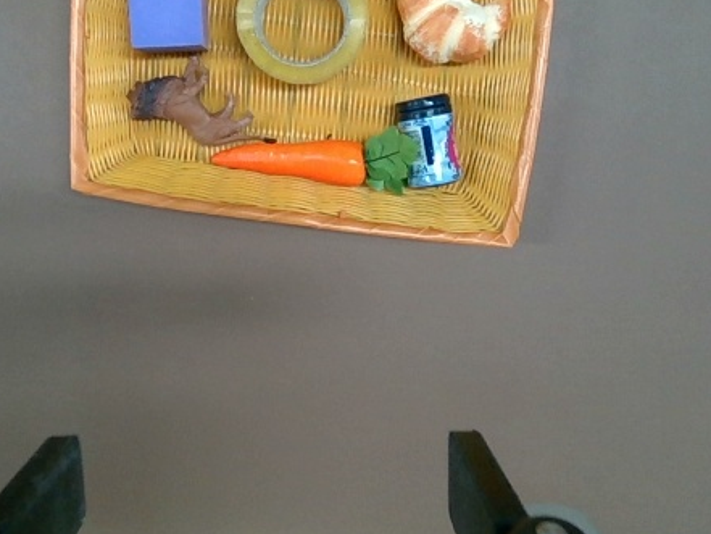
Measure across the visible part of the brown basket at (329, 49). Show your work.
Real size ≈ 39.6 cm
Edges: (73, 21), (546, 73)
Size in pixels = √((546 − 73)² + (73 − 21)²) = 476 px
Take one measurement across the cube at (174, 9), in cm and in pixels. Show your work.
Real size ≈ 6.4 cm
Edges: (130, 11), (207, 8)
Size in pixels = √((207 − 130)² + (11 − 8)²) = 77 px
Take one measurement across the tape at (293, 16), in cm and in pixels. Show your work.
Real size ≈ 11.2 cm
Edges: (236, 16), (366, 16)
Size in pixels = 366 − 236 = 130 px
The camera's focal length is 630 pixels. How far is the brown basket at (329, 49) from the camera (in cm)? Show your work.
Distance from the camera = focal length × real size ÷ size in pixels = 630 × 39.6 ÷ 476 = 52.4 cm
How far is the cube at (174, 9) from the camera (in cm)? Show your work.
Distance from the camera = focal length × real size ÷ size in pixels = 630 × 6.4 ÷ 77 = 52.4 cm
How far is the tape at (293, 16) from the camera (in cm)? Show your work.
Distance from the camera = focal length × real size ÷ size in pixels = 630 × 11.2 ÷ 130 = 54.3 cm
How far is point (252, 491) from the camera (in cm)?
64.9
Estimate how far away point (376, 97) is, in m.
0.588
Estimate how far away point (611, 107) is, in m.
0.585
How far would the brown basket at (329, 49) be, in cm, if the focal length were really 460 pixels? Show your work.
Distance from the camera = focal length × real size ÷ size in pixels = 460 × 39.6 ÷ 476 = 38.3 cm
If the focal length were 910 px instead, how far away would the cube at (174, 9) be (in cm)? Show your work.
Distance from the camera = focal length × real size ÷ size in pixels = 910 × 6.4 ÷ 77 = 75.6 cm
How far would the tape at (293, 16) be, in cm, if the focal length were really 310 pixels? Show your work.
Distance from the camera = focal length × real size ÷ size in pixels = 310 × 11.2 ÷ 130 = 26.7 cm
